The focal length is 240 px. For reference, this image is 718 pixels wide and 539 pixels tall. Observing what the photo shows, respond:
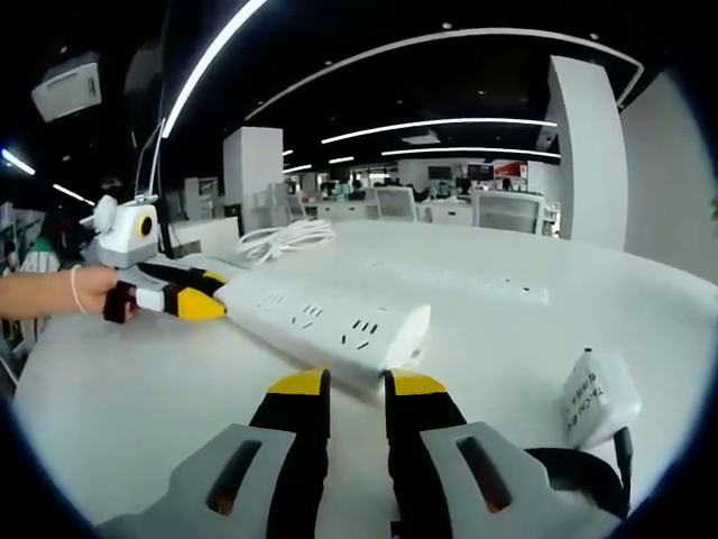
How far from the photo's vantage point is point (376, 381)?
12.4cm

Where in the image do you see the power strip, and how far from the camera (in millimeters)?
(320, 314), 167 millimeters

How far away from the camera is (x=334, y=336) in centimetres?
14.6

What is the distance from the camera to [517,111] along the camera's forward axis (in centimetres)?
276.5

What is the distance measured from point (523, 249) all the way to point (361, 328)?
527mm

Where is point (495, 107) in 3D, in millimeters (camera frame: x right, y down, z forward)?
(2376, -2785, 2866)

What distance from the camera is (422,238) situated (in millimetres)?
598

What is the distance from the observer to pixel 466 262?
387 millimetres

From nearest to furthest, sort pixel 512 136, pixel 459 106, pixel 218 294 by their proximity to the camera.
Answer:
1. pixel 218 294
2. pixel 459 106
3. pixel 512 136

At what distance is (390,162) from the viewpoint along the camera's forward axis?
472.8 cm

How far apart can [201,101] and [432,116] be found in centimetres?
419.1

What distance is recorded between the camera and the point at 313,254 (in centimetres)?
46.7

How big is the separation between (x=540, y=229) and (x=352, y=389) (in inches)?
56.99

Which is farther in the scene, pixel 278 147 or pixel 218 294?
pixel 278 147

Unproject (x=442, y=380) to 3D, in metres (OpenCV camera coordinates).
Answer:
(0.056, 0.073, 0.137)

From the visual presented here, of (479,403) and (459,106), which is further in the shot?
(459,106)

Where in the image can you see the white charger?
[595,394]

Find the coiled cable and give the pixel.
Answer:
(286, 238)

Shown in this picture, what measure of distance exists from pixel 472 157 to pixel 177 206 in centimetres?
662.1

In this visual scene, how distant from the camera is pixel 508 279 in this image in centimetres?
30.0
